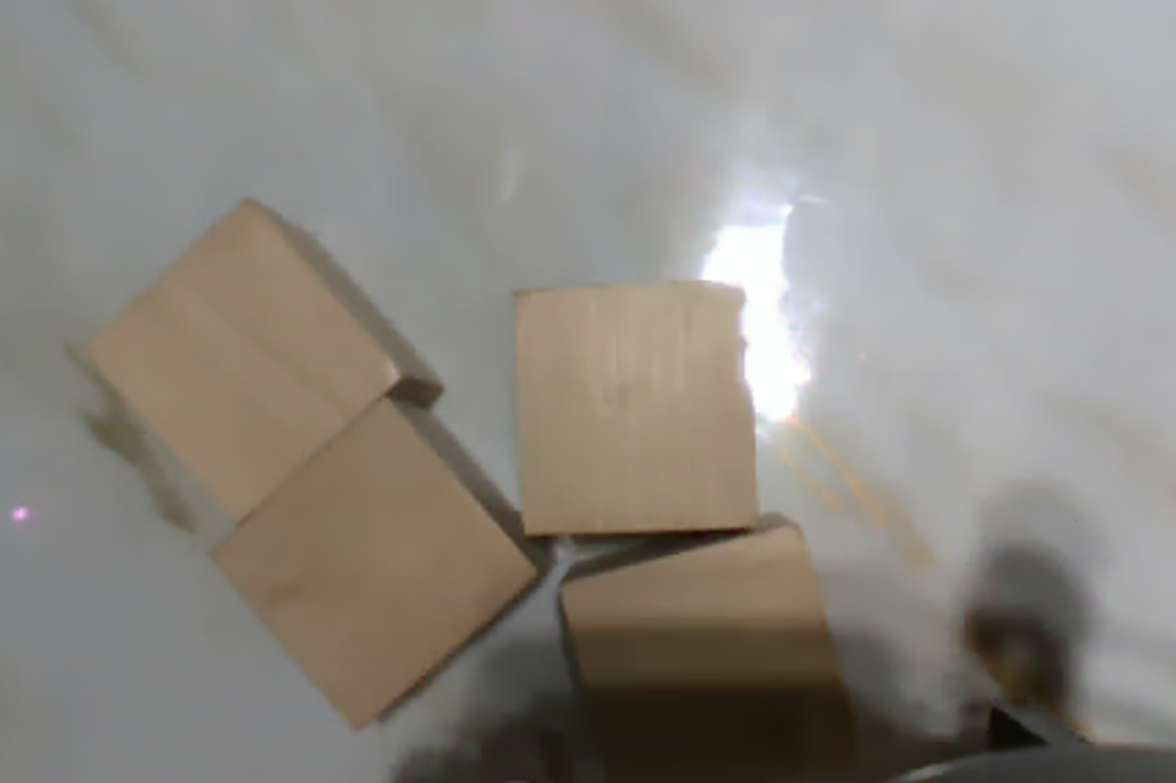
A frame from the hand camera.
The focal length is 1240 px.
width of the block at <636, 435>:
46 millimeters
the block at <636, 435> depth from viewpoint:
248 millimeters
